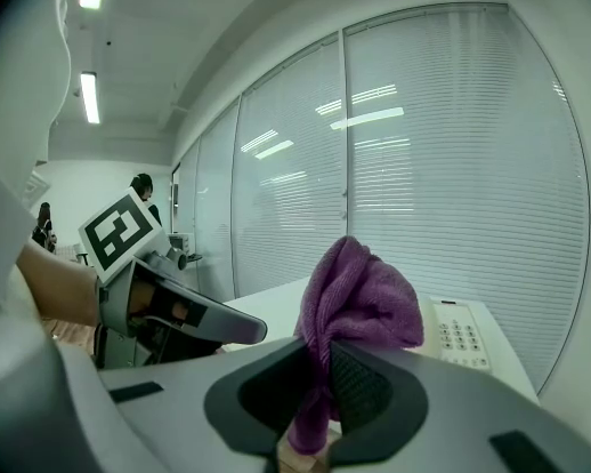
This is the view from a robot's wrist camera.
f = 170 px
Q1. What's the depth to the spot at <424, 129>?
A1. The camera is 54.5 cm from the spot at <424, 129>.

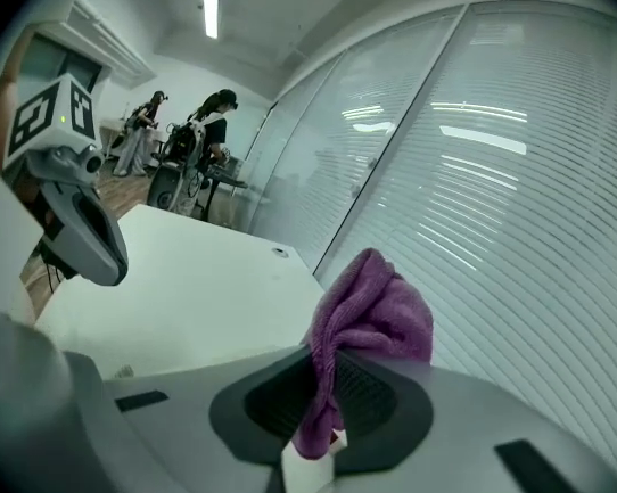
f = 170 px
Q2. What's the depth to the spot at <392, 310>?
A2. The camera is 9.4 cm from the spot at <392, 310>.

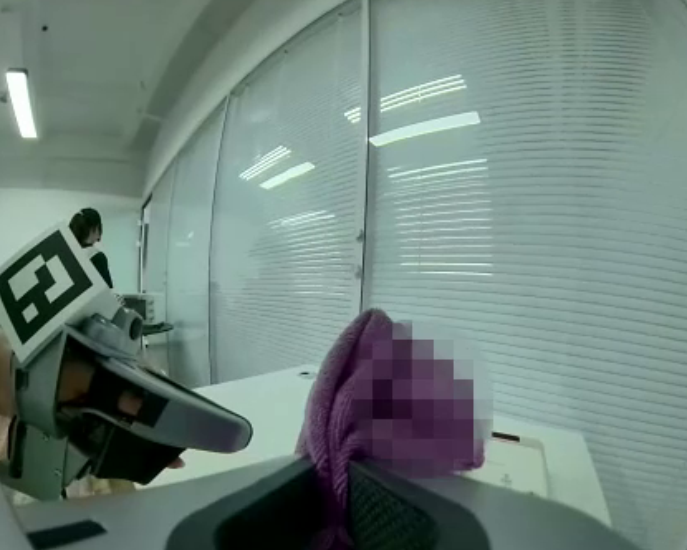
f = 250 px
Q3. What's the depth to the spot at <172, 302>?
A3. The camera is 201.7 cm from the spot at <172, 302>.

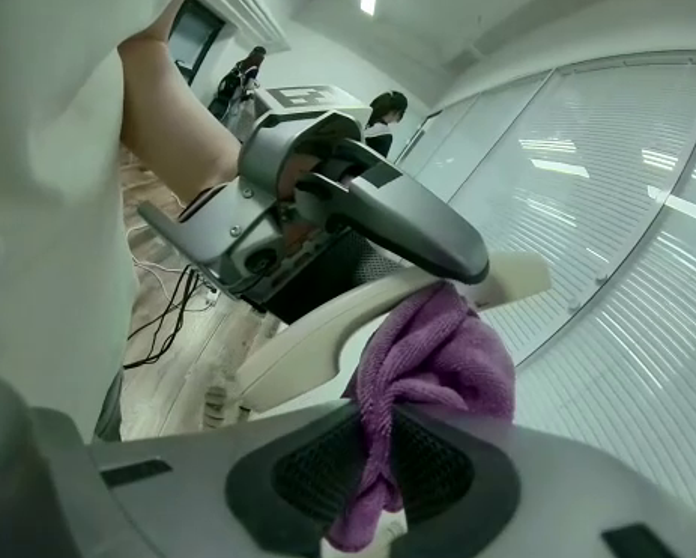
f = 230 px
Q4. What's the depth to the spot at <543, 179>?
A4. The camera is 71.3 cm from the spot at <543, 179>.

